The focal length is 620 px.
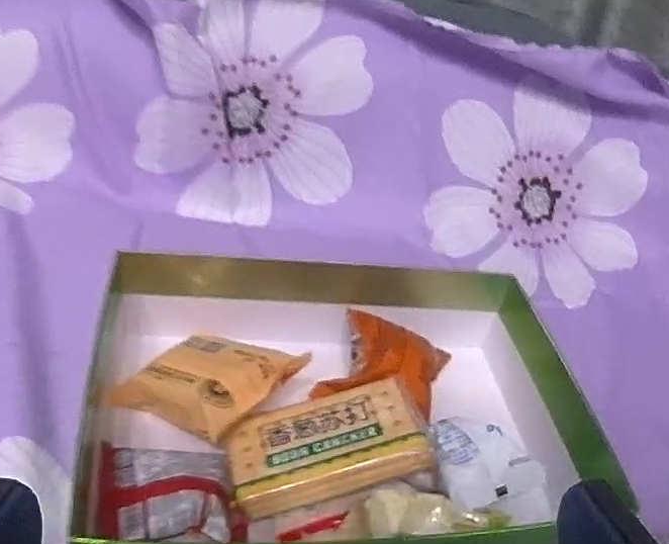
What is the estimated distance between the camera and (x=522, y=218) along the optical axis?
595mm

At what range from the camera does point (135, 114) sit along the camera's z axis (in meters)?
0.539

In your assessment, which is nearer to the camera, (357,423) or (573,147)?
(357,423)

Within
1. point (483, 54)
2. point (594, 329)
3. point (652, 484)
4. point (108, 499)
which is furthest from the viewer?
point (483, 54)

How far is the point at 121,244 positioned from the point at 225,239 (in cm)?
9.5

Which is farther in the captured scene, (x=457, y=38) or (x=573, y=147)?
(x=573, y=147)

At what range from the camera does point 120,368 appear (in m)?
0.370

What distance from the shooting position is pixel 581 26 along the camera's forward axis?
993 millimetres

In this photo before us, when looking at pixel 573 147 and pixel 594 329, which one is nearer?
pixel 594 329

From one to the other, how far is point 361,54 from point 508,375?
322 mm

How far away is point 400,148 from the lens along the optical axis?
0.578m

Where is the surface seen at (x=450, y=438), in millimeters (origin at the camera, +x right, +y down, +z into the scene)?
(63, 89, 323)

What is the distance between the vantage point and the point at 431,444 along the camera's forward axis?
1.006 feet

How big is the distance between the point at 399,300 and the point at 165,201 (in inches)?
10.77

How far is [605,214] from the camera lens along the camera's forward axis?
23.60 inches

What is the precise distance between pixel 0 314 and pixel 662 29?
3.809ft

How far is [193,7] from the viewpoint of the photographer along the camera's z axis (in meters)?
0.499

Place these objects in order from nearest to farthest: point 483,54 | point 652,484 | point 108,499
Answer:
point 108,499 → point 652,484 → point 483,54

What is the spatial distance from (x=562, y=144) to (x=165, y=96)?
15.28 inches

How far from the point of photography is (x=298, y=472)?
0.985ft

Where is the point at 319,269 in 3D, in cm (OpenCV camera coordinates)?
(-0.9, -0.2, 39.4)

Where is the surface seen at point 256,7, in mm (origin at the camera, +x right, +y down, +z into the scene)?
(-69, -243, 533)

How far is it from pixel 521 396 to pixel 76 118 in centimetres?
45.1
